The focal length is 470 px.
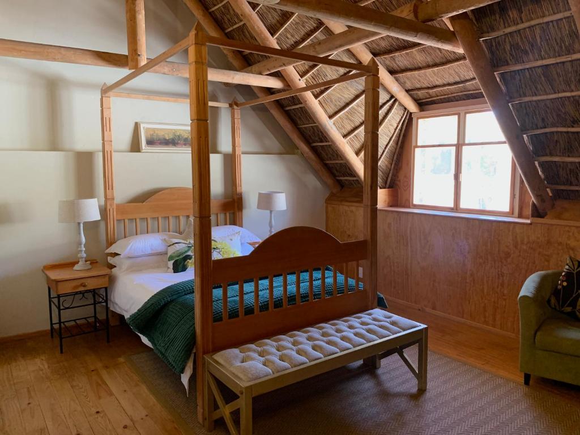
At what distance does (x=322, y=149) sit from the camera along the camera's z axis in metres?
5.27

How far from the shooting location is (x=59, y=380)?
320 cm

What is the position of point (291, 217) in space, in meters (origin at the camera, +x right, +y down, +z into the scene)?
(0.02, 0.00, 5.48)

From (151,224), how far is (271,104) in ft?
5.78

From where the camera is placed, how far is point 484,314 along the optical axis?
4.16 m

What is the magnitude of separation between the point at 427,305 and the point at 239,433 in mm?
2675

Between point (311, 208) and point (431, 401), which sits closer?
point (431, 401)

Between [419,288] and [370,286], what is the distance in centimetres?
154

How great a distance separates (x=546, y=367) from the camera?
9.86 ft

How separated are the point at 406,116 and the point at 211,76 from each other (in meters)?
2.08

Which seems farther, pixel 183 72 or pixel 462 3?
pixel 183 72

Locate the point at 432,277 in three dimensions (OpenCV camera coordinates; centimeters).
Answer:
(137, 58, 456)

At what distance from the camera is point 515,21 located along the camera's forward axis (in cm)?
308

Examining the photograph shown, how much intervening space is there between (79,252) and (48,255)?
0.35m

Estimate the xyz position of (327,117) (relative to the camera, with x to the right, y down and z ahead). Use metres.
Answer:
(0.37, -0.97, 4.61)

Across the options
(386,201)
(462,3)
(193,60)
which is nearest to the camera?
(193,60)

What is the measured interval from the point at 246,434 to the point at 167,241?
2.22 metres

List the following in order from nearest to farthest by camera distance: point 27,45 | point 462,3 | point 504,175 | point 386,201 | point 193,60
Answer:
1. point 193,60
2. point 462,3
3. point 27,45
4. point 504,175
5. point 386,201

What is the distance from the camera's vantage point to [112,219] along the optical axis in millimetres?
4137

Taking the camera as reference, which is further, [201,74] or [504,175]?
[504,175]

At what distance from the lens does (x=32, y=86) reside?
394 centimetres

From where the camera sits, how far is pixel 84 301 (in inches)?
165

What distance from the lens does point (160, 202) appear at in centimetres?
441
